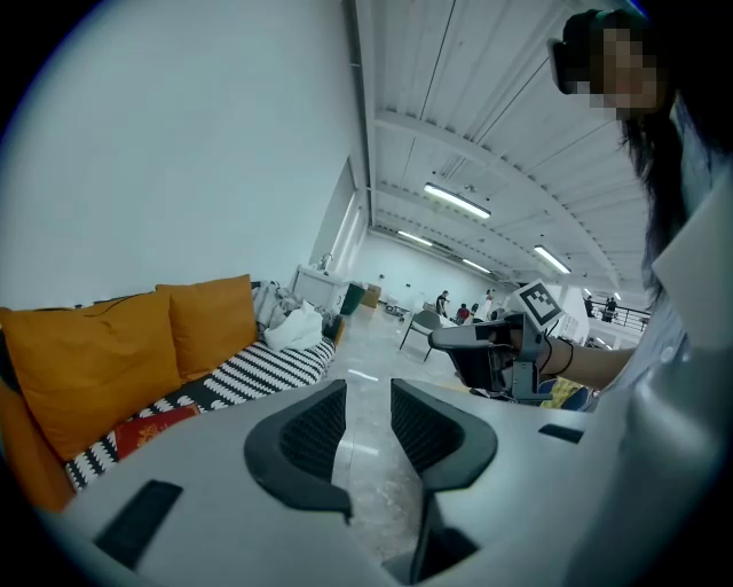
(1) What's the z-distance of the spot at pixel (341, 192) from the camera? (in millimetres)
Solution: 2640 millimetres
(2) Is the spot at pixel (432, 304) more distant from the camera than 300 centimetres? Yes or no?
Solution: yes
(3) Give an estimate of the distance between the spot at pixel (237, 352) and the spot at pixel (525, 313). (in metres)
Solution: 1.051 metres
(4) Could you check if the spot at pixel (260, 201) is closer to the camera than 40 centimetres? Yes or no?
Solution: no
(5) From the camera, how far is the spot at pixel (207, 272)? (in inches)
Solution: 26.4 inches
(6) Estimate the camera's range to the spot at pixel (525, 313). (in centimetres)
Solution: 18.3 centimetres
